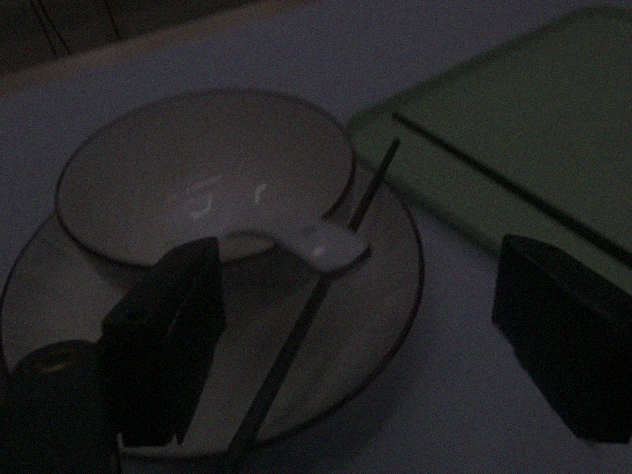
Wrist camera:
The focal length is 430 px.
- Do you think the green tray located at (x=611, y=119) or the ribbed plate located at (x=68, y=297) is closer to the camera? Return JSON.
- {"answer": "ribbed plate"}
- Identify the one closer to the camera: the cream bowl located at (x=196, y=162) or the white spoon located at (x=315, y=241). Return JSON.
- {"answer": "white spoon"}
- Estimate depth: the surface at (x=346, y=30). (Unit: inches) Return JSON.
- {"answer_in": 17.2}
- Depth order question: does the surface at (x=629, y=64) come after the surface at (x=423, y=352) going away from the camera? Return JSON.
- {"answer": true}
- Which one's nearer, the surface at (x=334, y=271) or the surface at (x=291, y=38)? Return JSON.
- {"answer": "surface at (x=334, y=271)"}
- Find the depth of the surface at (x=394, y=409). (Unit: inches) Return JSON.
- {"answer_in": 6.8}
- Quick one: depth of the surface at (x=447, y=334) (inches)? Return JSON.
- {"answer_in": 7.7}
